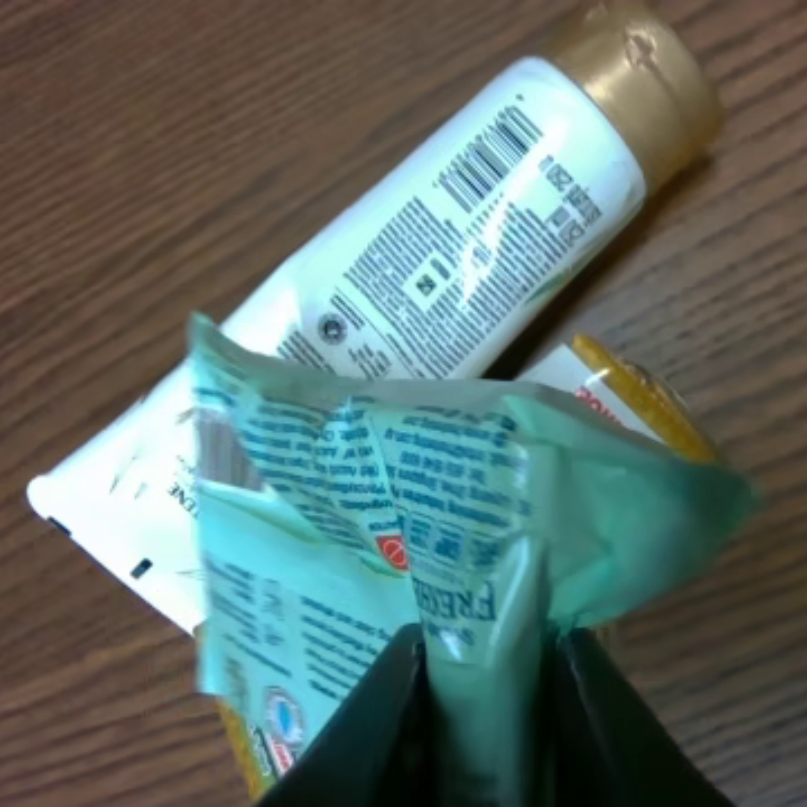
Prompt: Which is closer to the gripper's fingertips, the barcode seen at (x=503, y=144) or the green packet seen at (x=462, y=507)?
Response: The green packet

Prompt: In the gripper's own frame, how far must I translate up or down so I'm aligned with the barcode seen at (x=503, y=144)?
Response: 55 mm up

